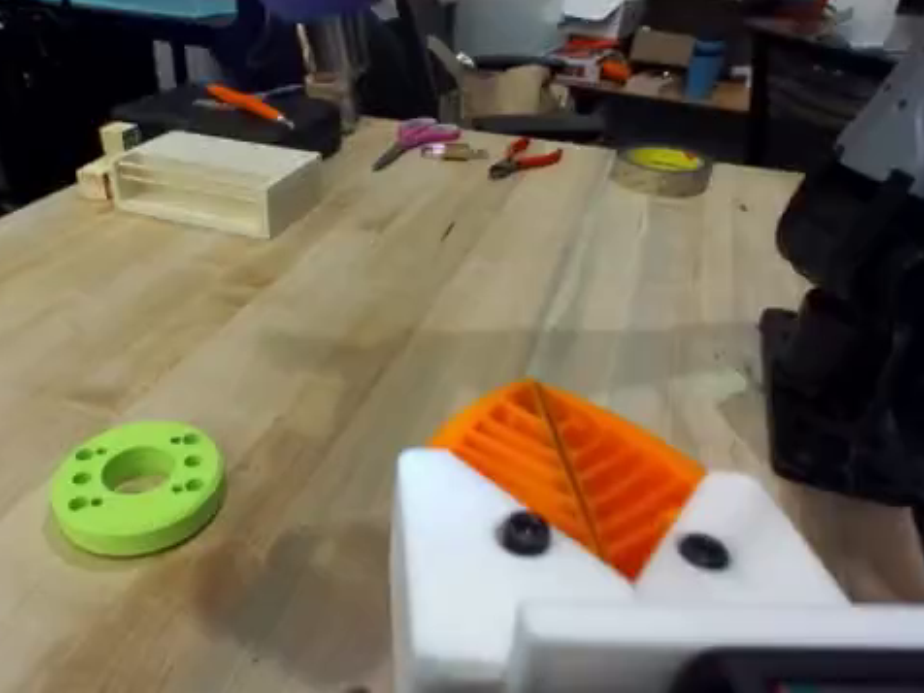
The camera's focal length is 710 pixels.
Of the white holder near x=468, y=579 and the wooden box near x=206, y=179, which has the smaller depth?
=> white holder
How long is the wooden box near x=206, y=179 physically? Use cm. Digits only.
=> 21
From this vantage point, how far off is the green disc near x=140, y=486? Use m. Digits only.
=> 0.39
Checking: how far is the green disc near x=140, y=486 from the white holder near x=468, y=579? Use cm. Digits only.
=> 32
